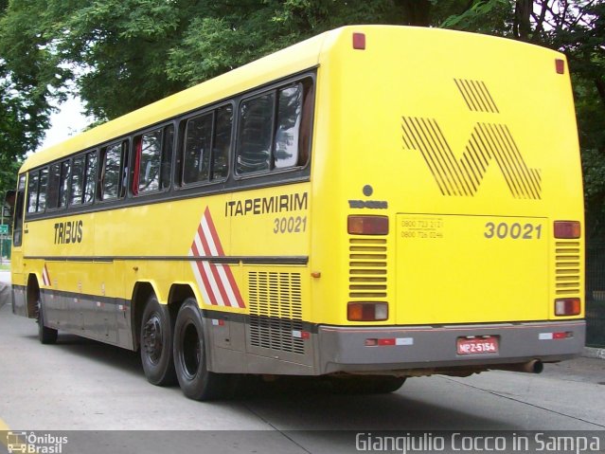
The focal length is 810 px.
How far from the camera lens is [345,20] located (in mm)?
15469

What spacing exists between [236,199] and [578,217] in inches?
128

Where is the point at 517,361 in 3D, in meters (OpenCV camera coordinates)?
(1.87, 1.17, 7.07)

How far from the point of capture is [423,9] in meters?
17.6

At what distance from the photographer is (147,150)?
10.5 m

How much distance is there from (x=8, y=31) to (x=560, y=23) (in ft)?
43.0

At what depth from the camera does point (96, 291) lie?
38.9 ft

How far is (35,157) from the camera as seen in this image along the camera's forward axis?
1567 cm

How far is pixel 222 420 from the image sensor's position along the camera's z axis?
7.87m

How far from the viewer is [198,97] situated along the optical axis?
9.09 meters

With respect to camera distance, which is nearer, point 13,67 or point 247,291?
point 247,291

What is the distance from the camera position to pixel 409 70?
697 cm

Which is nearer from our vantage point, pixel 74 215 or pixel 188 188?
pixel 188 188

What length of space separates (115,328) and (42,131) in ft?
70.1

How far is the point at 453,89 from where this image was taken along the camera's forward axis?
7.13m

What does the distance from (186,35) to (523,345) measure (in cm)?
1120

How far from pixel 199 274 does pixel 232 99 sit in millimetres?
1894

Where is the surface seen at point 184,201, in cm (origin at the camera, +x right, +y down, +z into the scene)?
(-134, -29, 919)

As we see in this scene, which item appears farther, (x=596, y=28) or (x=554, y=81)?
(x=596, y=28)

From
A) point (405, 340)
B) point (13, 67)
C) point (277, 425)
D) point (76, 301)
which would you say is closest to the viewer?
point (405, 340)

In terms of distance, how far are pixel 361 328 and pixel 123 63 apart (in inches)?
557

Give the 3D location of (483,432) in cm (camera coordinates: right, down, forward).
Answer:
(168, 191, 756)

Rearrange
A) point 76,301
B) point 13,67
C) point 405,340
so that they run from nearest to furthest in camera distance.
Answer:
point 405,340 → point 76,301 → point 13,67
